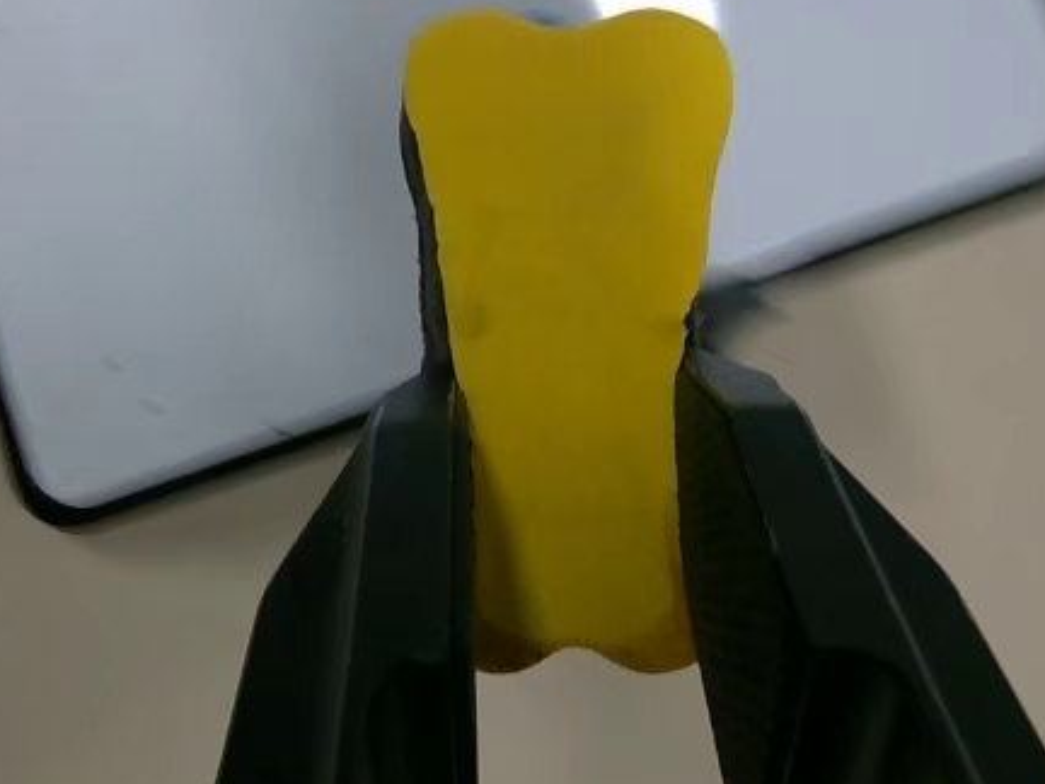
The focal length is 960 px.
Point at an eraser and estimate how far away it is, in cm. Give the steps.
Position in the image: (567, 335)
Endpoints: (568, 27), (568, 647)
Apparent size = 647 − 27 = 620 px
True size ≈ 6.1 cm
Depth = focal length × true size ÷ apparent size = 960 × 6.1 ÷ 620 = 9.4 cm
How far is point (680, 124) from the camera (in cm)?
9.5
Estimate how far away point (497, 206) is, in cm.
9.4
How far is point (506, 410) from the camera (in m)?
0.09
